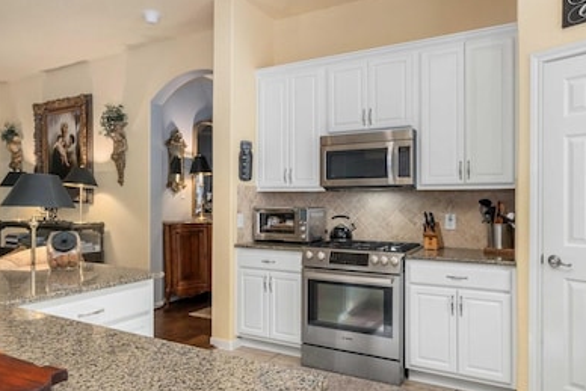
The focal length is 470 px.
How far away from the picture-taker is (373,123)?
3.60 m

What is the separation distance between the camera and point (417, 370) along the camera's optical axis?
323 centimetres

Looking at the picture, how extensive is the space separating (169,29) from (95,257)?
108 inches

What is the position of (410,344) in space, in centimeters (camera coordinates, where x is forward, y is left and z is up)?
(318, -80, -102)

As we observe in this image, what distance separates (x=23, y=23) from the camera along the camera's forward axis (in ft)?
14.8

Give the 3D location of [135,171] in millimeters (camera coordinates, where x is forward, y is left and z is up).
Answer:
(5377, 1833, 281)

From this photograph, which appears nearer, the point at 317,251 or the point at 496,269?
the point at 496,269

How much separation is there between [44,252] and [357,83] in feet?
8.20

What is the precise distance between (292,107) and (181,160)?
2421 mm

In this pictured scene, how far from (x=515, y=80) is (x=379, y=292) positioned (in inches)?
65.2

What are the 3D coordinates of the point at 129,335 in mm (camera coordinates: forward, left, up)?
(1349, 478, -409)

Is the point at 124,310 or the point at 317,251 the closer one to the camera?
the point at 124,310

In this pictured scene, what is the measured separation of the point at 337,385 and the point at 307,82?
236 cm

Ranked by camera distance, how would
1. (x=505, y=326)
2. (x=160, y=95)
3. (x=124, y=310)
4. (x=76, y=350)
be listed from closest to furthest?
(x=76, y=350)
(x=124, y=310)
(x=505, y=326)
(x=160, y=95)

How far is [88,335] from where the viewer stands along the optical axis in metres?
1.34

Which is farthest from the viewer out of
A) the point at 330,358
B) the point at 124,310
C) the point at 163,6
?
the point at 163,6

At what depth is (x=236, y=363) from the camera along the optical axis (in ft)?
3.82

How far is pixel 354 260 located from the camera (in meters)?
3.31

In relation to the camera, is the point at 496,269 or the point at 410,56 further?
the point at 410,56

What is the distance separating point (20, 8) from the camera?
416 cm

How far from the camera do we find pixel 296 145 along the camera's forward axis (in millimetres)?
3958

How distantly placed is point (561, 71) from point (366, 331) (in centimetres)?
203

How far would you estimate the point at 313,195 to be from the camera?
428 centimetres
